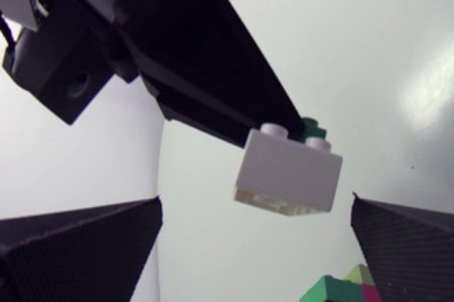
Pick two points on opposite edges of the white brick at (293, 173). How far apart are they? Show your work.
Physical size ≈ 3.0 cm
Edges: (242, 159), (336, 186)
Size in pixels = √((336 − 242)² + (186 − 159)²) = 98 px
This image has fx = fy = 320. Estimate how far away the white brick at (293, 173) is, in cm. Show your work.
Distance from the camera = focal length × physical size ÷ size in pixels = 320 × 3.0 ÷ 98 = 9.8 cm
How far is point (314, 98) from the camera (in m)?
0.330
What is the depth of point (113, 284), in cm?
7.3
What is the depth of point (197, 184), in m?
0.576
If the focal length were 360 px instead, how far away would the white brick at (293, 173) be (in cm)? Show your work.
Distance from the camera = focal length × physical size ÷ size in pixels = 360 × 3.0 ÷ 98 = 11.0 cm
